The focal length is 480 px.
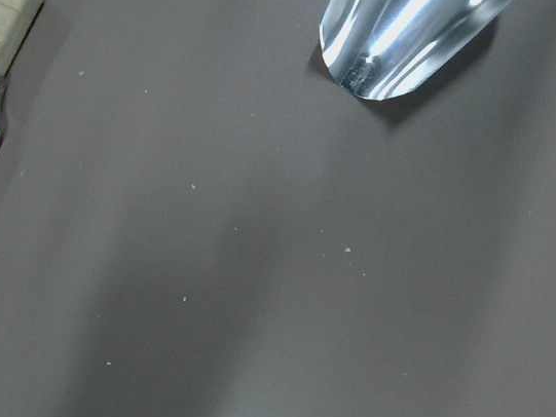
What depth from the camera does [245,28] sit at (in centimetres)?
30.5

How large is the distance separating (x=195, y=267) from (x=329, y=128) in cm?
12.0

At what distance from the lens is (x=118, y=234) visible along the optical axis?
0.969 feet

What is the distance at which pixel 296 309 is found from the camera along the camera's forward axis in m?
0.29

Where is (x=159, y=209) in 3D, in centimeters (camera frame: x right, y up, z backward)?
(-7.4, 0.0, -29.7)

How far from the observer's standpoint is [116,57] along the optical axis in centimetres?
30.4

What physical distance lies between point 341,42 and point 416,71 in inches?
1.90

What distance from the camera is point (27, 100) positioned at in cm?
30.3

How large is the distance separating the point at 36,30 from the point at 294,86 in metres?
0.17

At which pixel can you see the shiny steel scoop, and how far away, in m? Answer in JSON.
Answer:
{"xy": [421, 15], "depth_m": 0.281}

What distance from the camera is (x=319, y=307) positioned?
291mm

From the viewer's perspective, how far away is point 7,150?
0.984ft

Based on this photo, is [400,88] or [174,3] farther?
[174,3]

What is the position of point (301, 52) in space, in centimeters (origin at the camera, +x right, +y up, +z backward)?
(1.5, 9.9, -30.4)

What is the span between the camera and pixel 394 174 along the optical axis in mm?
297

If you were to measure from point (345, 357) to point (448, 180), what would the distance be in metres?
0.13
